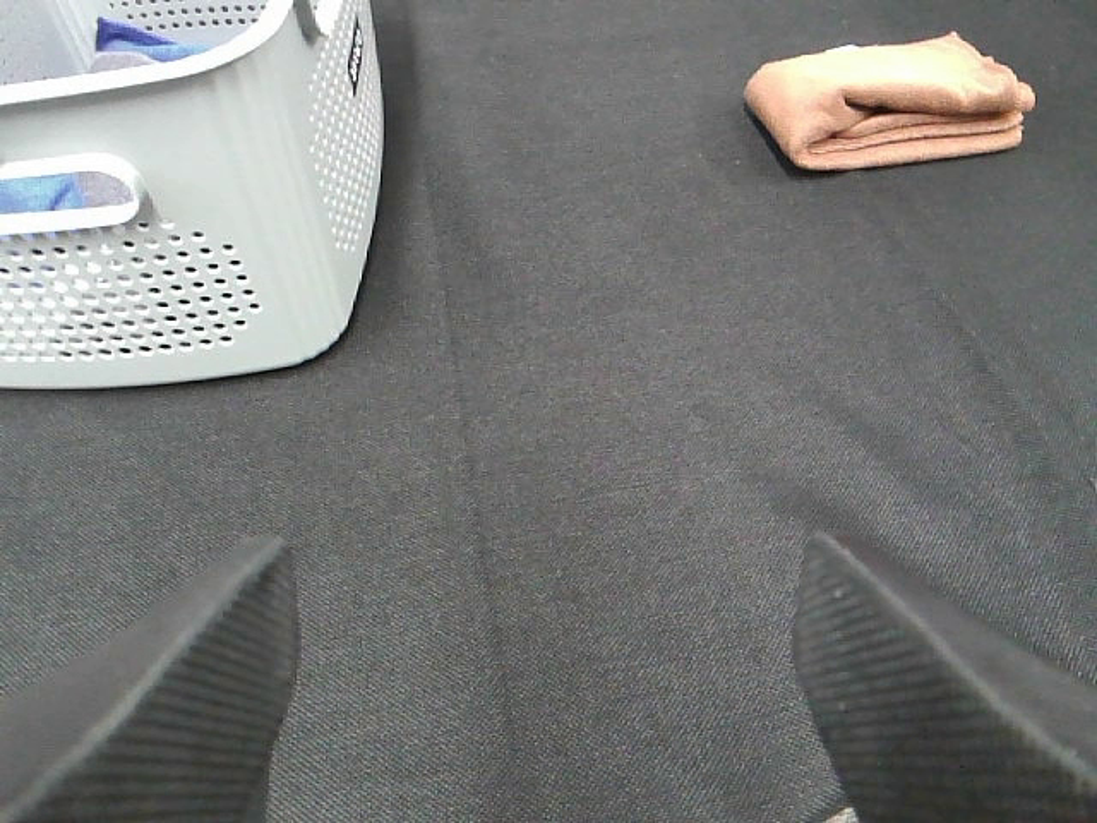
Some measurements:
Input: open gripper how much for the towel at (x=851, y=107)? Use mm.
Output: 80
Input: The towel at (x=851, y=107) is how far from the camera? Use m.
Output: 0.553
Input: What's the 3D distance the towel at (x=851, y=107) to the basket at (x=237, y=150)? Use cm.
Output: 38.8
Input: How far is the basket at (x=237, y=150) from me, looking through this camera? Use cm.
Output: 36.4
